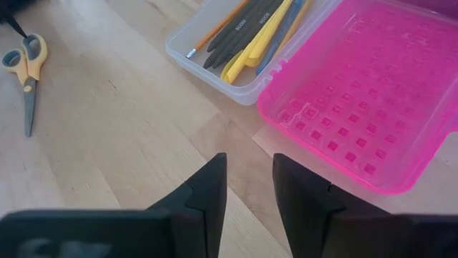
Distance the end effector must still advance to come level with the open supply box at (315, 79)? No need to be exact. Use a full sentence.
Looking down the gripper's axis, the fingertips are behind the open supply box at (315, 79) by 0.15 m.

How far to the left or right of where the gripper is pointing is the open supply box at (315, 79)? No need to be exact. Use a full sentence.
Measured left/right from the fingertips, the open supply box at (315, 79) sits 0.08 m to the right.

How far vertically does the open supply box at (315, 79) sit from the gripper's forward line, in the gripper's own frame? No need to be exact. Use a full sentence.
The gripper-frame vertical offset from the gripper line to the open supply box at (315, 79) comes out to 0.02 m up.

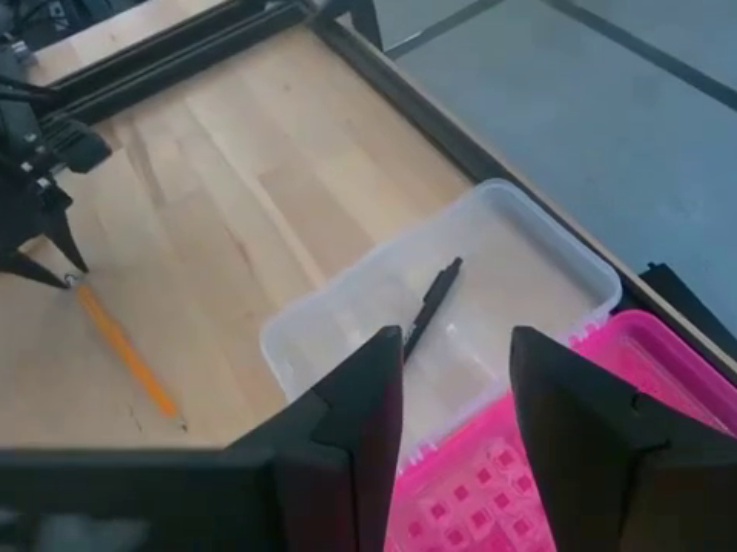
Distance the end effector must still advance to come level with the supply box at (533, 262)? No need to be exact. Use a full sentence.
Looking down the gripper's axis, the fingertips are behind the supply box at (533, 262) by 0.26 m.

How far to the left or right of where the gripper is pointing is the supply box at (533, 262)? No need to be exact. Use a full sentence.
Measured left/right from the fingertips, the supply box at (533, 262) sits 0.08 m to the right.

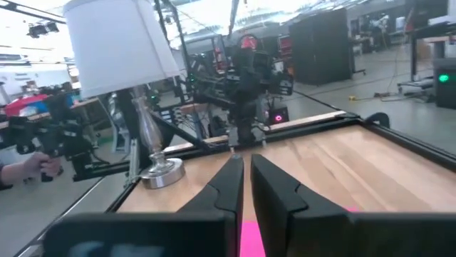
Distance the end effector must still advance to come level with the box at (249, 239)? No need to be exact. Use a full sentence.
Looking down the gripper's axis, the fingertips are behind the box at (249, 239) by 0.19 m.

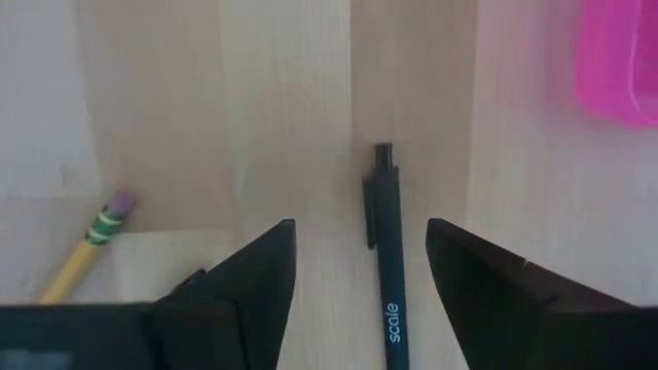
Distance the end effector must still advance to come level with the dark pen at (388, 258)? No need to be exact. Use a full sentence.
Looking down the gripper's axis, the fingertips are behind the dark pen at (388, 258) by 0.02 m.

